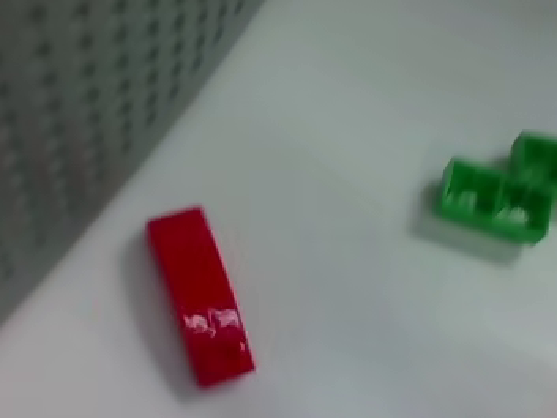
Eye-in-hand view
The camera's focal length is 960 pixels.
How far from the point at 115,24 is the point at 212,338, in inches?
3.8 in
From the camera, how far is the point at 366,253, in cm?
27.6 cm
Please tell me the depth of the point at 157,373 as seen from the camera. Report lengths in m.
0.254 m
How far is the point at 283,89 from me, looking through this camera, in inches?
11.5 in
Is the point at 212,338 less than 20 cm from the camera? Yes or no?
no
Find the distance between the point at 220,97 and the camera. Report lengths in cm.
28.9 cm
